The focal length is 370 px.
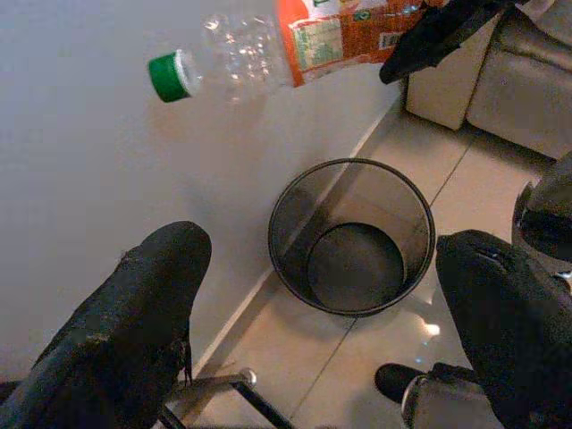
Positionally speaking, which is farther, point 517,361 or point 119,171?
point 119,171

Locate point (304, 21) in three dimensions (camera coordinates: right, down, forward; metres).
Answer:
(0.009, -0.121, 0.226)

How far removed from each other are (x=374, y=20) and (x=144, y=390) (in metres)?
0.24

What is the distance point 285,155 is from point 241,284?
0.27 m

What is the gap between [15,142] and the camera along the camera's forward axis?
25.4cm

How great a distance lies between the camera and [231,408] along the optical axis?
0.72m

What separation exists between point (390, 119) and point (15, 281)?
0.80m

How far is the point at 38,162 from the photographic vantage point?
10.78 inches

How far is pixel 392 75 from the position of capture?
271 millimetres

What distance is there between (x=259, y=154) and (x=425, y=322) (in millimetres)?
494

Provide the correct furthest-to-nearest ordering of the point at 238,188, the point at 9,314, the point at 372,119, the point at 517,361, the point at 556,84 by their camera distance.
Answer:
the point at 372,119, the point at 556,84, the point at 238,188, the point at 9,314, the point at 517,361

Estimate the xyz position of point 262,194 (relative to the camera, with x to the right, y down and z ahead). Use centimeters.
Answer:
(-4.3, -3.3, 58.8)

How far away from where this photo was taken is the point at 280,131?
53.3 cm

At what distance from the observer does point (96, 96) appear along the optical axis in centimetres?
28.4

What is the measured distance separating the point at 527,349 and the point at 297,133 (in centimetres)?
53.6

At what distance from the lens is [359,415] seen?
0.70 metres

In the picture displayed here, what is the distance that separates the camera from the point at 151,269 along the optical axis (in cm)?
7.2

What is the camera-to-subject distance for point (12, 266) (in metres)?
0.30

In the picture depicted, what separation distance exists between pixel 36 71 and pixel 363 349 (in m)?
0.70

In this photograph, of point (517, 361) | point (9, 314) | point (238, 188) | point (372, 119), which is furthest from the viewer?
point (372, 119)

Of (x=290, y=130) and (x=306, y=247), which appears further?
(x=306, y=247)

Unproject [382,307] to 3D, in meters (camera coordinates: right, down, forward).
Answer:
(0.157, 0.154, 0.608)

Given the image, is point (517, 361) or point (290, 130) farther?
point (290, 130)
